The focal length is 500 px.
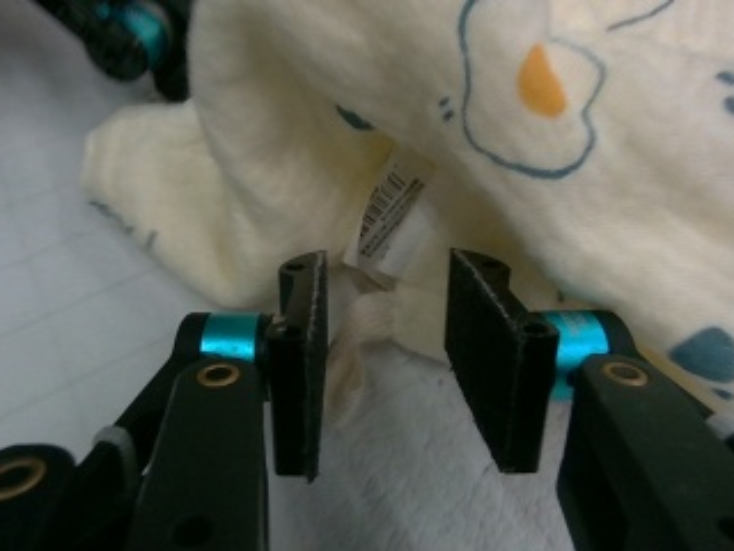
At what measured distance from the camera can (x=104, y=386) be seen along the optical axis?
0.367 ft

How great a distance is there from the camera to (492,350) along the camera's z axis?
0.078 meters

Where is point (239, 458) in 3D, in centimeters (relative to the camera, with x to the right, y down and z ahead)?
(-1.3, 1.9, 5.1)

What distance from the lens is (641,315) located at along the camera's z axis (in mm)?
76

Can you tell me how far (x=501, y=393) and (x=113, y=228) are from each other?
0.369 feet

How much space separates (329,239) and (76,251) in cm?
7.5

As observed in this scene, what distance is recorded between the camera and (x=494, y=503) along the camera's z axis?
0.108 meters

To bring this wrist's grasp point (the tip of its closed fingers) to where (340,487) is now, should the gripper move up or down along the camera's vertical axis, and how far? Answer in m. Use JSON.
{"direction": "down", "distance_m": 0.039}

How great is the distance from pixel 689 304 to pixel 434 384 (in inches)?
2.26

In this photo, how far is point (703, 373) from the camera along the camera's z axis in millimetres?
76

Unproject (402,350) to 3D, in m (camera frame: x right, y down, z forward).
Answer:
(0.008, 0.017, 0.114)

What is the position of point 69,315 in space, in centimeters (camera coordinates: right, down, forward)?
(-7.4, 1.0, 12.0)

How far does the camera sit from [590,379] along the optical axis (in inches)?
2.55

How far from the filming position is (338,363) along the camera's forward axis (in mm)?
115

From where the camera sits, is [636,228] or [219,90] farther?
[219,90]

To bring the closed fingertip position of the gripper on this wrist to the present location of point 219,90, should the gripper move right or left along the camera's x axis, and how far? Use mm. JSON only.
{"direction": "left", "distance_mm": 33}

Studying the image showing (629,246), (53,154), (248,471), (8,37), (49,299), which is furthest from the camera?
(8,37)

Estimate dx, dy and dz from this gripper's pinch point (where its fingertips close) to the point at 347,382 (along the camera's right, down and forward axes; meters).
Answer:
(-0.007, 0.019, 0.006)

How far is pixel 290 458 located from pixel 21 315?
0.089m

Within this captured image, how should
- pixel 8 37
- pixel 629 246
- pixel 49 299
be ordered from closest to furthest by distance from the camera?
pixel 629 246 < pixel 49 299 < pixel 8 37

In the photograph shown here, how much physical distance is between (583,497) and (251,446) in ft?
0.143

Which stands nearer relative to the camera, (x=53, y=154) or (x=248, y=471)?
(x=248, y=471)

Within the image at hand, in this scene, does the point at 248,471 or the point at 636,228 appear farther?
the point at 636,228

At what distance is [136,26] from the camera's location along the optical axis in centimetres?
12.0

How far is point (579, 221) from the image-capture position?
75 mm

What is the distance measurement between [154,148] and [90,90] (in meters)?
0.057

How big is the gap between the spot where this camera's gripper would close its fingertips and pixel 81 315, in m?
0.074
